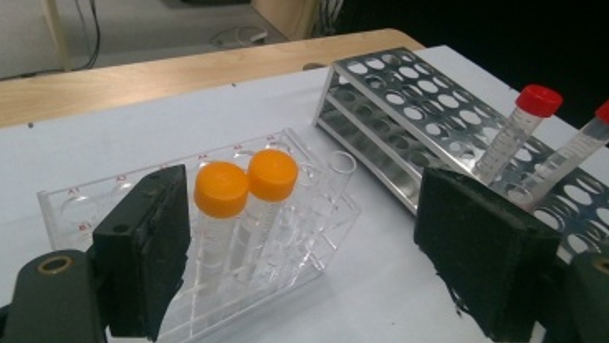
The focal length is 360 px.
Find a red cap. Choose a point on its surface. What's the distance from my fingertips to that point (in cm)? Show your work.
Where the fingertips would meet: pixel (298, 192), depth ≈ 11.2 cm
Red cap: pixel (540, 100), depth ≈ 20.8 cm
Forward = object depth - fingertip depth = 20.8 - 11.2 = 9.6 cm
Right of the fingertips ≈ 15.0 cm
Down from the fingertips ≈ -5.2 cm
Straight-line distance = √(forward² + right² + down²) = √(9.6² + 15.0² + (-5.2)²) = 18.6 cm
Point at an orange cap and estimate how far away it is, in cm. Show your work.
Location: (220, 189)
Edge pixels: (217, 218), (225, 163)
Apparent size = √((225 - 217)² + (218 - 163)²) = 56 px
True size ≈ 2.1 cm
Distance = focal length × true size / apparent size = 360 × 2.1 / 56 = 13.5 cm
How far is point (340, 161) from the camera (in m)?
0.346
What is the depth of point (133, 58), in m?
1.643
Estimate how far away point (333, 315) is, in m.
0.240
